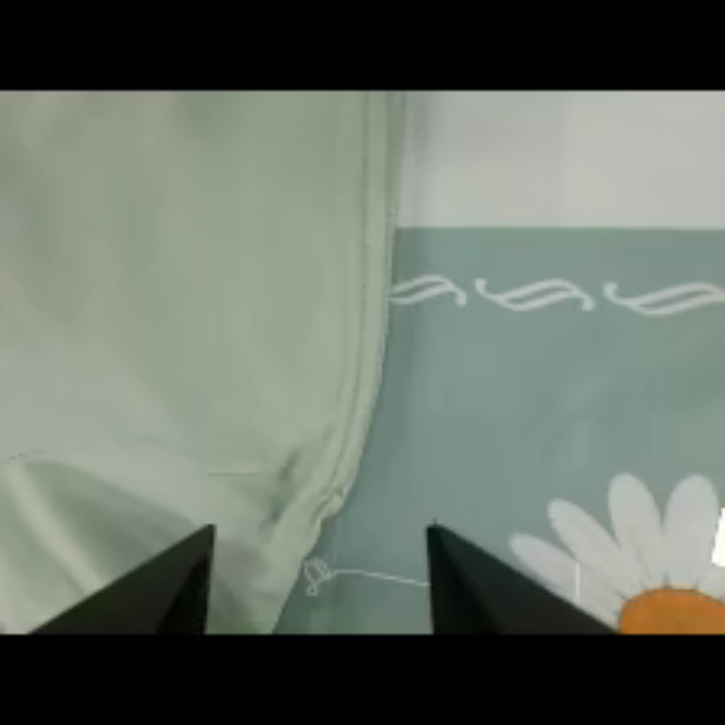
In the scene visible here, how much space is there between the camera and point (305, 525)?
0.939ft

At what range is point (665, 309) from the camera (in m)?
0.19

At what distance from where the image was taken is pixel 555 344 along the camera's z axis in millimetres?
210

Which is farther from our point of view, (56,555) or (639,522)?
(56,555)

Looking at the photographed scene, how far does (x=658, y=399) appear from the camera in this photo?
205 millimetres

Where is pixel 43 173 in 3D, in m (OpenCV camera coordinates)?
(-0.094, -0.080, 0.258)

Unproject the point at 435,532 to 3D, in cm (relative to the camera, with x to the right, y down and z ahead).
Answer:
(3.1, 3.3, 19.2)

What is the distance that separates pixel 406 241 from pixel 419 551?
11.5 cm

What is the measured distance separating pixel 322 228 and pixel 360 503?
3.99 inches

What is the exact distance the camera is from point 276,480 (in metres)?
0.28

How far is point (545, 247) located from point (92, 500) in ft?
0.74

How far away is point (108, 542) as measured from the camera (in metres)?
0.34

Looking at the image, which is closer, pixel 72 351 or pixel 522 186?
pixel 522 186

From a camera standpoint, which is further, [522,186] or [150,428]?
[150,428]

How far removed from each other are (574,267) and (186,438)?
0.527ft

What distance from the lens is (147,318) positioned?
27.1 cm

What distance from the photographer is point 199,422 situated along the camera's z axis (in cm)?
28.5

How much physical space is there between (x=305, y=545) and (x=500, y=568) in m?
0.14

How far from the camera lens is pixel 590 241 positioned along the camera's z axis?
192 millimetres

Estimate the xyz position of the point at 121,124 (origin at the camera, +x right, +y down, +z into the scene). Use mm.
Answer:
(-61, -89, 236)

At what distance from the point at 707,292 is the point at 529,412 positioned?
0.192 ft
